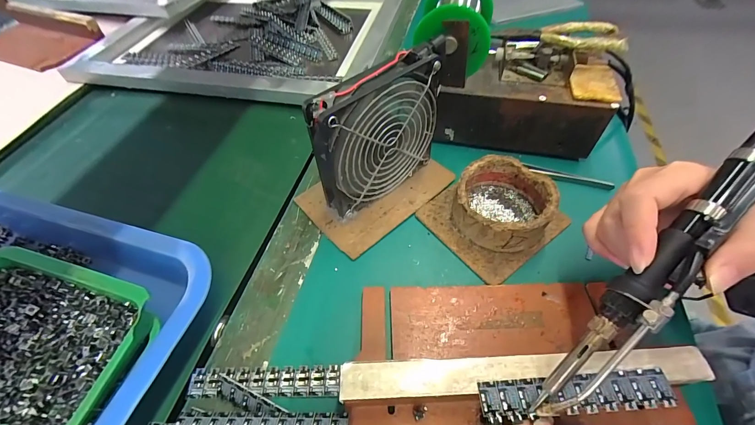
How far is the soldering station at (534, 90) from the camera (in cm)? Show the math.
Endpoints: (438, 95), (633, 95)
Real span ≈ 21.0 cm
Apparent span = 633 − 438 = 195 px
Focal length ≈ 330 px
Depth = focal length × real span ÷ apparent span = 330 × 21.0 ÷ 195 = 35.5 cm
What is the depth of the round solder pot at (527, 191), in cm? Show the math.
Endpoints: (451, 205), (559, 204)
Real span ≈ 9.7 cm
Apparent span = √((559 − 451)² + (205 − 204)²) = 108 px
Depth = focal length × real span ÷ apparent span = 330 × 9.7 ÷ 108 = 29.6 cm
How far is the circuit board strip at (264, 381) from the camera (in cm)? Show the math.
Endpoints: (189, 385), (339, 380)
Real span ≈ 10.8 cm
Apparent span = √((339 − 189)² + (385 − 380)²) = 150 px
Depth = focal length × real span ÷ apparent span = 330 × 10.8 ÷ 150 = 23.8 cm
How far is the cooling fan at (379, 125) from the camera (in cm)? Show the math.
Endpoints: (307, 123), (457, 47)
Real span ≈ 15.1 cm
Apparent span = √((457 − 307)² + (123 − 47)²) = 168 px
Depth = focal length × real span ÷ apparent span = 330 × 15.1 ÷ 168 = 29.7 cm
